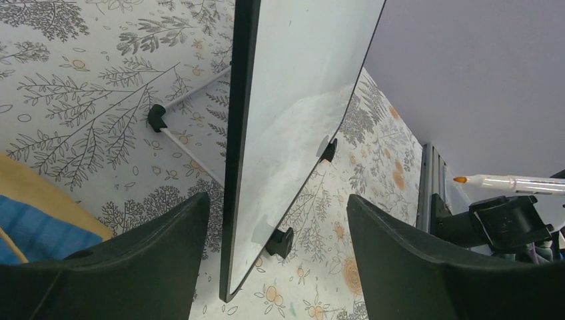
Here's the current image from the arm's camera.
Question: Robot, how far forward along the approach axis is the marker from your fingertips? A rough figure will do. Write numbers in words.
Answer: Fifteen millimetres.

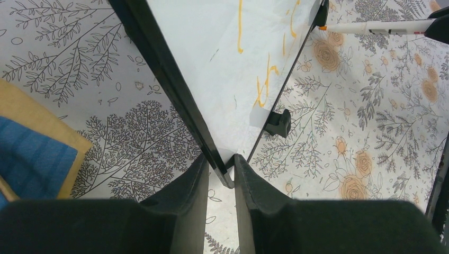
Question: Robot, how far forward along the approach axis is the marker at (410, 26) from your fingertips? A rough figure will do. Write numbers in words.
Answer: Eighty-three millimetres.

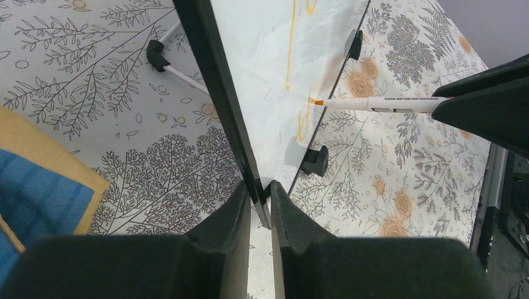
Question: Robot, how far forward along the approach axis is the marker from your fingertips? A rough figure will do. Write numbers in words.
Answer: Forty-nine millimetres.

